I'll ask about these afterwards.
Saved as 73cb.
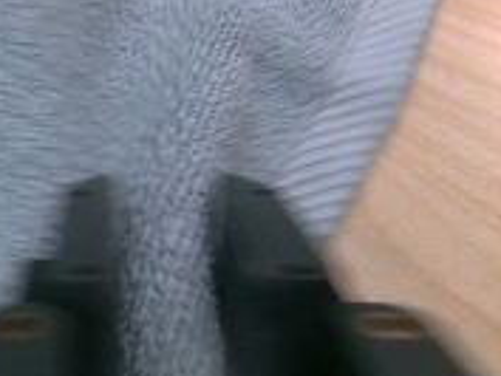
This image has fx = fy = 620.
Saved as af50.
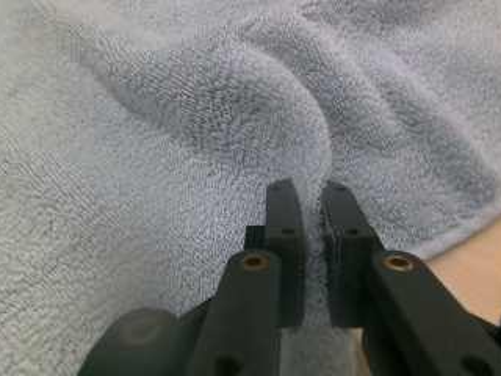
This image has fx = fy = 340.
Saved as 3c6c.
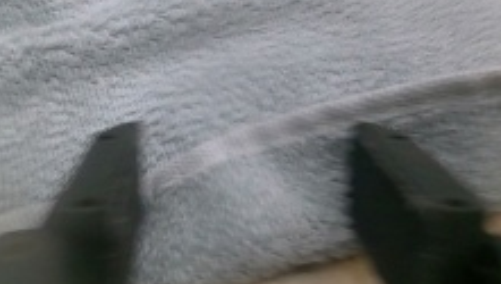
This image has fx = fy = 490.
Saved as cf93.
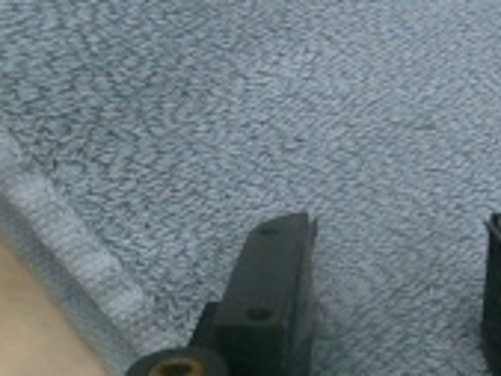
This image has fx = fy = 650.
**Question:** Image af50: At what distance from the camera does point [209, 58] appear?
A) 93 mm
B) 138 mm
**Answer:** B

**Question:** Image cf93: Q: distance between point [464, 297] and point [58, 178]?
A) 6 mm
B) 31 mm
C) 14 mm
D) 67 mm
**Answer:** D

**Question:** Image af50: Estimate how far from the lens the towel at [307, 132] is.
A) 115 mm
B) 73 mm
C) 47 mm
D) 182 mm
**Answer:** A

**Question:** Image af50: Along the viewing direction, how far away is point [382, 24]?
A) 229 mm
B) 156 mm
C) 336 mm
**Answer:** B

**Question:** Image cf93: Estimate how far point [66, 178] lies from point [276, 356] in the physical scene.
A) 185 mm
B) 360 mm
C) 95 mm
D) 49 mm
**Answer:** D

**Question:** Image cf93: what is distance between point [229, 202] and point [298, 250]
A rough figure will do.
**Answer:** 23 mm

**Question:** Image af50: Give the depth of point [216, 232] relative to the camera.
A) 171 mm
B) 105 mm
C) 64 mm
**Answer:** B

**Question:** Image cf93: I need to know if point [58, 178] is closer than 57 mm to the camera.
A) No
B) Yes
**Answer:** A

